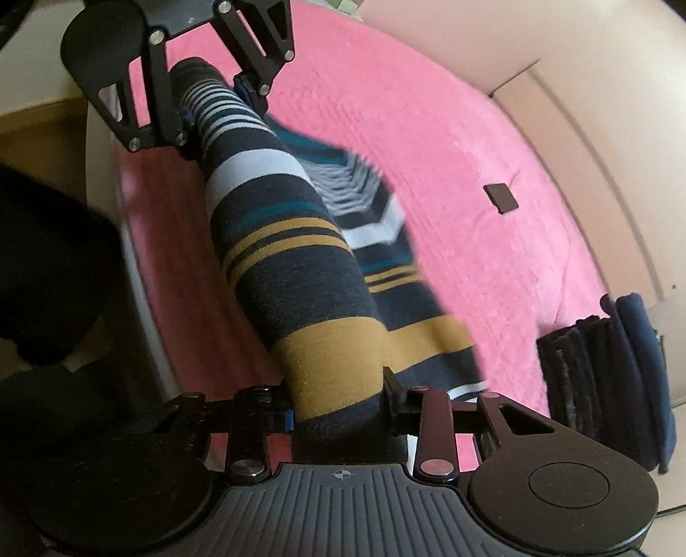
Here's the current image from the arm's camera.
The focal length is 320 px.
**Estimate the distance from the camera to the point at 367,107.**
50 centimetres.

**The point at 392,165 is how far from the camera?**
45 centimetres.

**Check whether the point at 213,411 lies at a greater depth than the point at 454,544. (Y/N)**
Y.

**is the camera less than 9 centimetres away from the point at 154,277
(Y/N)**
N.

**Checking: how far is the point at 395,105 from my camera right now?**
57 centimetres.

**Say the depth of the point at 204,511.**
4 centimetres.

